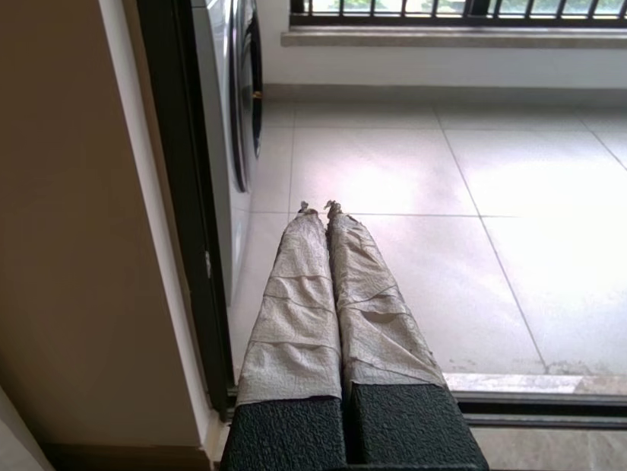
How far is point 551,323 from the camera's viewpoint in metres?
1.270

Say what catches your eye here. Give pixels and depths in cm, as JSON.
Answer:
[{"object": "door track", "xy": [554, 408], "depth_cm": 101.7}]

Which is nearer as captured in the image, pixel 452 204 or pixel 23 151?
pixel 23 151

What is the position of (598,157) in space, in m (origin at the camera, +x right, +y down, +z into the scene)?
(1.021, -0.276, 1.843)

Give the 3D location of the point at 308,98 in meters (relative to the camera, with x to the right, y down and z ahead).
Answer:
(-0.029, -0.600, 2.205)

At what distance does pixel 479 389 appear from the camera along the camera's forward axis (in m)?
1.066

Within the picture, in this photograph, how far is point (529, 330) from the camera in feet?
4.098

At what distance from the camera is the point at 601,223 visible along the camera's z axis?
62.08 inches

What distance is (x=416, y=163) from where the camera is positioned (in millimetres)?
1816

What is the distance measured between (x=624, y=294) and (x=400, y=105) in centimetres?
114.3

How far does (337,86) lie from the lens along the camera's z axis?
2207 mm

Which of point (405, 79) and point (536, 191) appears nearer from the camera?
point (536, 191)

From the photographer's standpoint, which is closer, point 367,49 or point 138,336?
point 138,336

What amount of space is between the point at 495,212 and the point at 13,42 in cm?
146.5

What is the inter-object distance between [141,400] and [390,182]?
1.209 m

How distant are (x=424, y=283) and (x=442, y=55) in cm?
118.8

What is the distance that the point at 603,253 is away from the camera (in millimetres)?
1470

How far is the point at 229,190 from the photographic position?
96.1 cm
